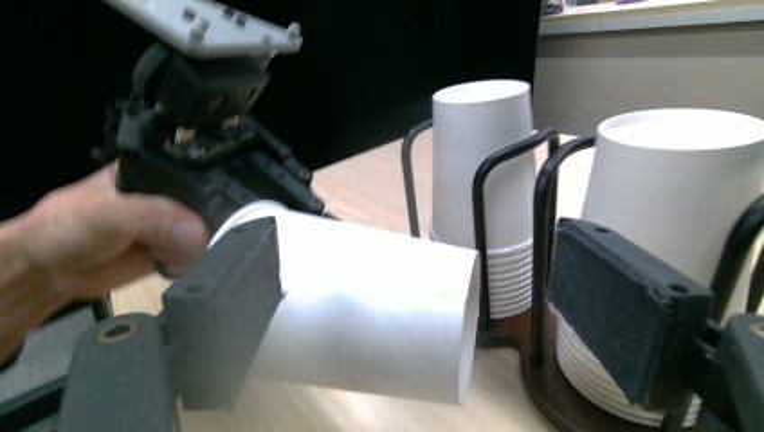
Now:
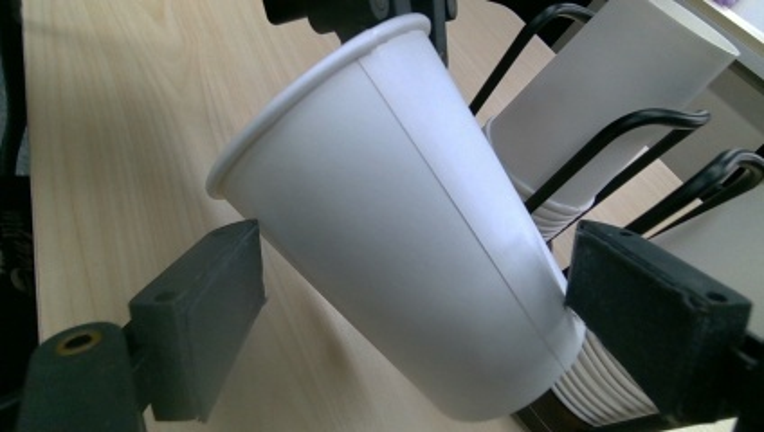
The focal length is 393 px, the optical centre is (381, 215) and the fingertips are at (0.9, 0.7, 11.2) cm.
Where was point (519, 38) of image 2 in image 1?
[404, 159]
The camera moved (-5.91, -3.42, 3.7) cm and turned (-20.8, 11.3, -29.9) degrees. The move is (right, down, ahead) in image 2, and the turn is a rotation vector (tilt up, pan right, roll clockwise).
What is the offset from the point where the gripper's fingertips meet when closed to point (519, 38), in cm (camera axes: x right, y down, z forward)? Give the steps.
In image 1: (404, 159)
Lens distortion: small
Without the rotation = (404, 159) rotated by (20.8, -11.3, 29.9) degrees = (395, 6)
Disparity in x = 395 - 519 = -124 px
Pixels from centre = 395 - 381 = 14 px
Depth = (focal length · move right - pixels from centre · move ahead) / disparity = (393 · (-5.91) - 14 · 3.7) / (-124) = (-2322.63 - 51.8) / (-124) = -2374.43 / (-124) = 19.1 cm
Right of the camera = (x - centre x) · depth / focal length = (519 - 381) · 19.1 / 393 = 6.7 cm
Down from the camera = (y - centre y) · depth / focal length = (38 - 215) · 19.1 / 393 = -8.6 cm
From the fingertips = (right, down, depth) - fingertips = (6.7, -8.6, 19.1) - (0.9, 0.7, 11.2) = (5.8, -9.3, 7.9) cm
Between the fingers? no
